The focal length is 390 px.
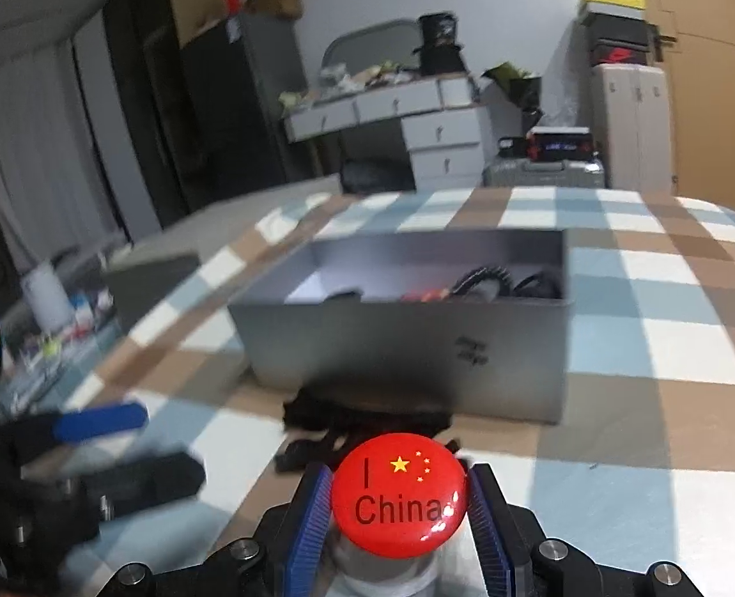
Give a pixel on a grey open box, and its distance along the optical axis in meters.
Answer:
[410, 337], 0.175 meters

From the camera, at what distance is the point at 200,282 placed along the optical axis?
0.473 meters

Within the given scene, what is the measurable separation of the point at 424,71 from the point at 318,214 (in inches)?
54.63

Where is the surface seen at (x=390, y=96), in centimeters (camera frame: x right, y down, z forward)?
(8.5, -92.8, 162.6)

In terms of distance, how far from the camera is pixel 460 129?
160.0cm

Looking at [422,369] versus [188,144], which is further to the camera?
[188,144]

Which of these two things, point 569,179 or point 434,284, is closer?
point 434,284

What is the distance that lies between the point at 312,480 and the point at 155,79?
291.7cm

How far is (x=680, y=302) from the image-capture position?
22.3 centimetres

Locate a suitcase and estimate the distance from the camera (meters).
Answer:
(544, 170), 1.308 meters

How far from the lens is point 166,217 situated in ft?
8.714

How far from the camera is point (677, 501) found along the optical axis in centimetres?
10.5

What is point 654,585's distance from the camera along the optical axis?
46 millimetres

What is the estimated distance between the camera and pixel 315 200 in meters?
0.678

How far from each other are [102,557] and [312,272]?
241 mm

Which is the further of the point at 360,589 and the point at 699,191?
the point at 699,191

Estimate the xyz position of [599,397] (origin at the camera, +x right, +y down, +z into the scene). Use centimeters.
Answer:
(11.7, 4.6, 17.0)

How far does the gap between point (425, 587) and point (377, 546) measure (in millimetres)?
39

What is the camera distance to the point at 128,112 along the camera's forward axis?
228.4 centimetres

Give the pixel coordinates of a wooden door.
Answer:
[711,55]
